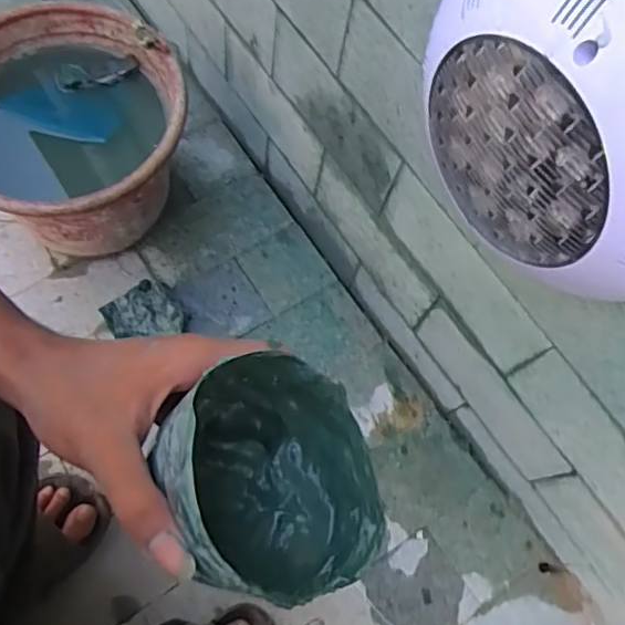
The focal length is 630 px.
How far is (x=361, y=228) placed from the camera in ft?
2.30

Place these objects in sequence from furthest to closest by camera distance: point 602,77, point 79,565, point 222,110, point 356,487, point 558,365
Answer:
point 222,110, point 79,565, point 558,365, point 602,77, point 356,487

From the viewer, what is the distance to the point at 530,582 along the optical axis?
2.313 ft

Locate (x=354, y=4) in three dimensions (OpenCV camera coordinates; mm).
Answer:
(33, -244, 503)

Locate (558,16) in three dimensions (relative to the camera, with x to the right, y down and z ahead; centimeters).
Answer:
(11.5, -13.9, 30.2)

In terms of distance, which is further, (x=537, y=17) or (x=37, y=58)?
(x=37, y=58)

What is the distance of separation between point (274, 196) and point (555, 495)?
513 millimetres

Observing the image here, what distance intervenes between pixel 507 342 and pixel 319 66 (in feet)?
1.01

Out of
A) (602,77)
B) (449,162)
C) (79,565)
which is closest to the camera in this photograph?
(602,77)

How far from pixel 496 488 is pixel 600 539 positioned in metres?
0.15

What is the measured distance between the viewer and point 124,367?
0.888 ft

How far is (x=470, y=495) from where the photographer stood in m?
0.74

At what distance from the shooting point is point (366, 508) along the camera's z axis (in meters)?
0.25

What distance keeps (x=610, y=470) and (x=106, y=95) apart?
66.5 centimetres

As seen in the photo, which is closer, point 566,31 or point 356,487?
point 356,487

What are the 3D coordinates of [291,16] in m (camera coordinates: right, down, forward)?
(-0.020, -0.282, 0.598)

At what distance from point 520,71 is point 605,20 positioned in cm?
4.9

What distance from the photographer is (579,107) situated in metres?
0.31

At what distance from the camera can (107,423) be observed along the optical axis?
25.7cm

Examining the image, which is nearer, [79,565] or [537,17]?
[537,17]

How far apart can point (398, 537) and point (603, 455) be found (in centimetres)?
26.8

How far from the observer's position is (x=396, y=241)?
0.64 meters

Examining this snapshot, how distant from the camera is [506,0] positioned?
0.33 m
